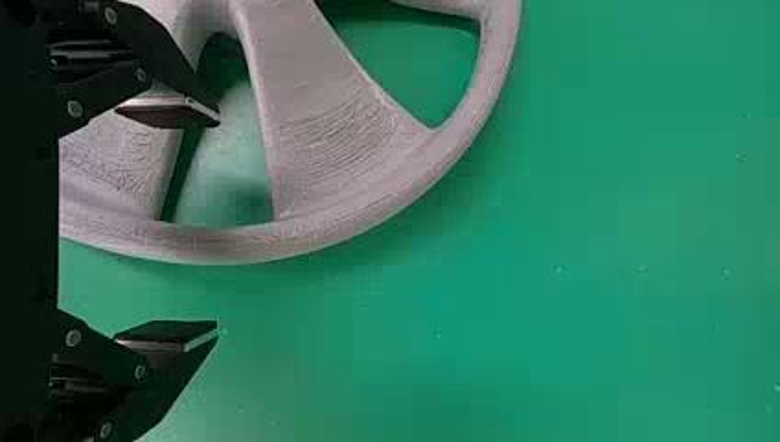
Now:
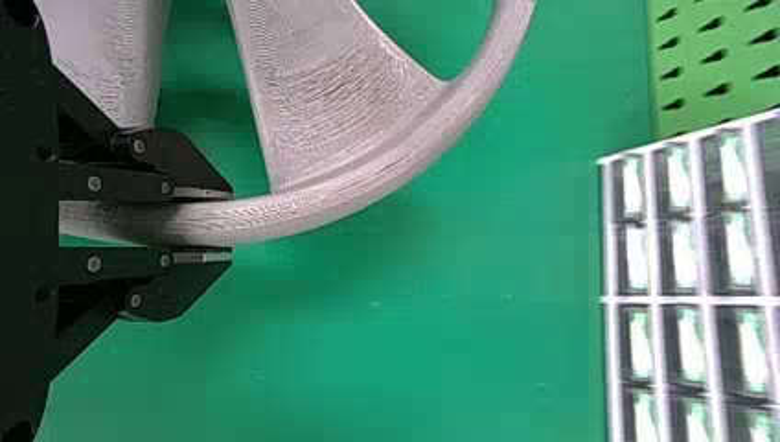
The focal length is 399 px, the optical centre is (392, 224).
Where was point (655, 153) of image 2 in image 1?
out of view
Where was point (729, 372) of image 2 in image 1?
out of view
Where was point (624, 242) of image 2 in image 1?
out of view
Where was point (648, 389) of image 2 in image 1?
out of view
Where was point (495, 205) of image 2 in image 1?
[711, 158]
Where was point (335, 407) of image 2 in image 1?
[515, 376]
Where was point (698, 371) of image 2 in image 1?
out of view
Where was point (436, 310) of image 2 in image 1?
[631, 282]
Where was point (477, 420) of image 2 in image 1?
[682, 415]
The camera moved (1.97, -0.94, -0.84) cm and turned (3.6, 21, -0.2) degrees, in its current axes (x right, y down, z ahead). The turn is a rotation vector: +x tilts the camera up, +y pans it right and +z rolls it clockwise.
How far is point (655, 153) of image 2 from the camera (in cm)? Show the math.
Match in image 1: out of view, so can't triangulate
Depth by eye ≈ 40.8 cm
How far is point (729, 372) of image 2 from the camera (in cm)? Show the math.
Match in image 1: out of view, so can't triangulate
Depth by eye ≈ 32.3 cm
